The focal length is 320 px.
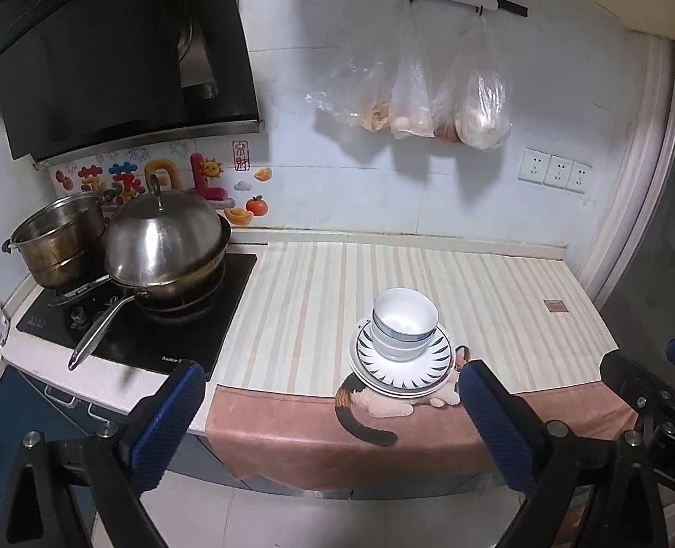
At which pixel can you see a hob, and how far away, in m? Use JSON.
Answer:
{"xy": [144, 333], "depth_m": 0.588}

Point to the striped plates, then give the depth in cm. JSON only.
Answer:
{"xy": [403, 366], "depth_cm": 54.5}

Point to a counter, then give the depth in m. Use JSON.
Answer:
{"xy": [492, 292], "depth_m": 0.745}

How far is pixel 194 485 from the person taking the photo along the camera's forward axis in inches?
36.58

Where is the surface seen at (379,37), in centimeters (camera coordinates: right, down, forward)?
(8.5, -46.2, 47.7)

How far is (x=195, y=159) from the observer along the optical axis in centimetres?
72.1

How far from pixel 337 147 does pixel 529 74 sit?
515 millimetres

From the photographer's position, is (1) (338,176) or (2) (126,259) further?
(1) (338,176)

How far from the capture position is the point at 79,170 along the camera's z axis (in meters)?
0.725

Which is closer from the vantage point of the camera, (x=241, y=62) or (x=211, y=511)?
(x=241, y=62)

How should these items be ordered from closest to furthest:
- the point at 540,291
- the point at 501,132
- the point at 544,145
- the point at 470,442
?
1. the point at 470,442
2. the point at 501,132
3. the point at 544,145
4. the point at 540,291

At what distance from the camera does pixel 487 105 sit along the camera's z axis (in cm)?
48.0

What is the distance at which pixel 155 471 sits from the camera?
6.8 cm

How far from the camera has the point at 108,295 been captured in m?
0.667

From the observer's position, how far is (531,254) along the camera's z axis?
0.858 m

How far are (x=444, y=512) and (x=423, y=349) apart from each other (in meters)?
0.888

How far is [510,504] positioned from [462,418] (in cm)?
92.2

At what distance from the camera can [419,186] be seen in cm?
75.7

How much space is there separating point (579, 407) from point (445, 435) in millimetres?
331

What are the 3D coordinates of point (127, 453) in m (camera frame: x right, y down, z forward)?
(-0.056, 0.049, 0.060)
